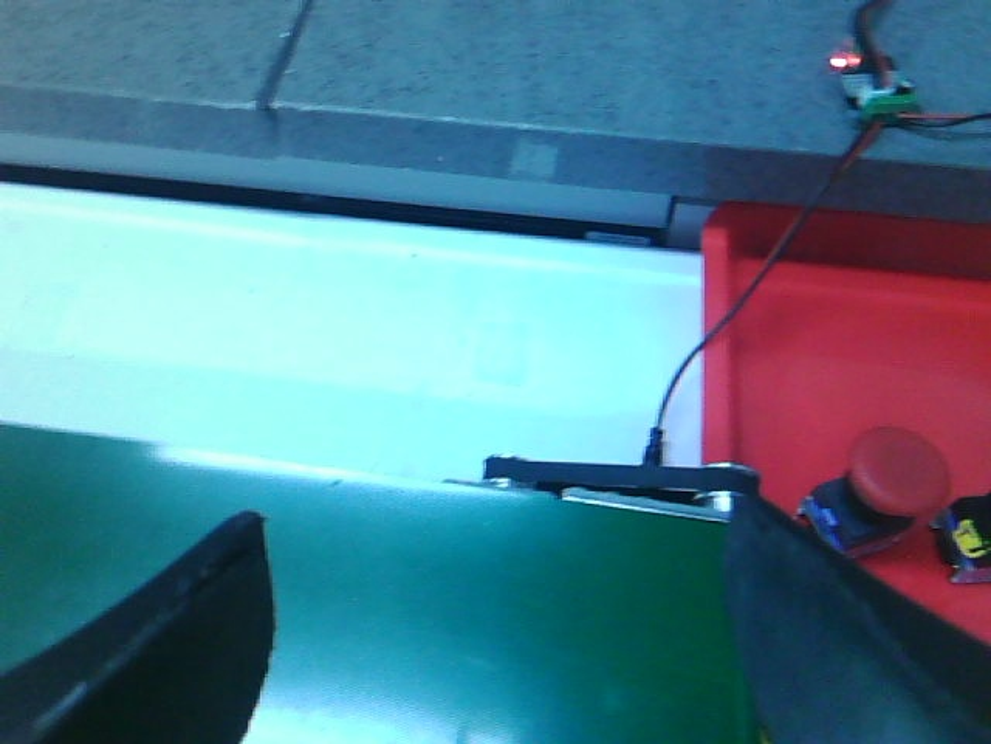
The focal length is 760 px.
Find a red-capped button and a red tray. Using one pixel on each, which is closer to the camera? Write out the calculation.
Red-capped button: at (900, 473), depth ≈ 30.0 cm
Red tray: at (864, 332), depth ≈ 41.8 cm
Comparison: 30.0 < 41.8
Closer to the camera: red-capped button
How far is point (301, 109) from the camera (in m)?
0.40
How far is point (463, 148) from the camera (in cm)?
40.5
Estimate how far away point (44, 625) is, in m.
0.29
